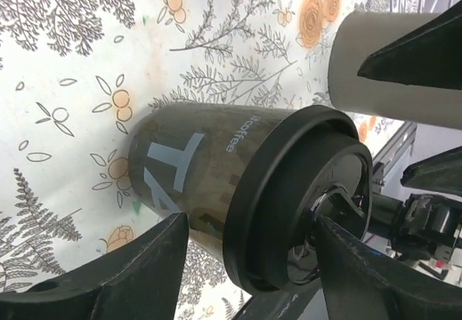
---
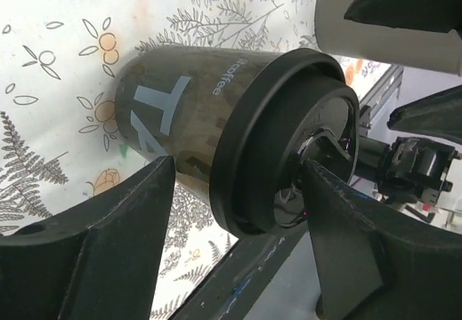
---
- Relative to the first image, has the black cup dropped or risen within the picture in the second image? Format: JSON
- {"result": "risen"}
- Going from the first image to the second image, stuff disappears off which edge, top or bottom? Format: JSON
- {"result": "top"}
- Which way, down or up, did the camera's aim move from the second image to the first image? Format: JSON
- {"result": "up"}
